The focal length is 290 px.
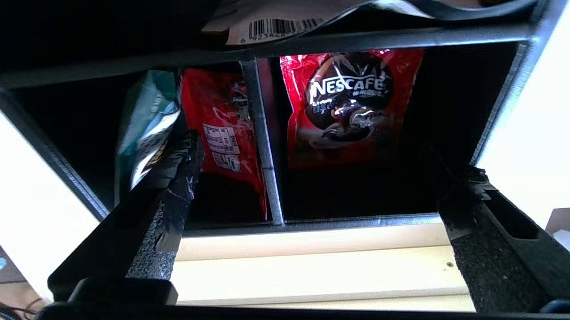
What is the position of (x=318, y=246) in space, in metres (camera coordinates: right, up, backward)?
(0.043, -0.117, -0.394)

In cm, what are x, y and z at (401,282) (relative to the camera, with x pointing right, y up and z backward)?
(14.2, -15.0, -35.1)

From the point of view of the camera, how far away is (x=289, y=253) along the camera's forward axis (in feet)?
1.312

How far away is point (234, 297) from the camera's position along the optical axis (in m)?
0.365

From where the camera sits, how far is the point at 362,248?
0.389 meters

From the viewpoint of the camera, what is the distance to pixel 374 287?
351 mm

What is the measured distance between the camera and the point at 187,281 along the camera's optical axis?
1.279ft

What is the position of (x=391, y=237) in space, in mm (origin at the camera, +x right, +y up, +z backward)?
(138, -100, -377)

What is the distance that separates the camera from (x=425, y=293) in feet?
1.125

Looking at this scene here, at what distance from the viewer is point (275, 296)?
0.360m

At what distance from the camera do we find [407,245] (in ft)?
1.259

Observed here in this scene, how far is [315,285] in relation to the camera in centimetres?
36.2
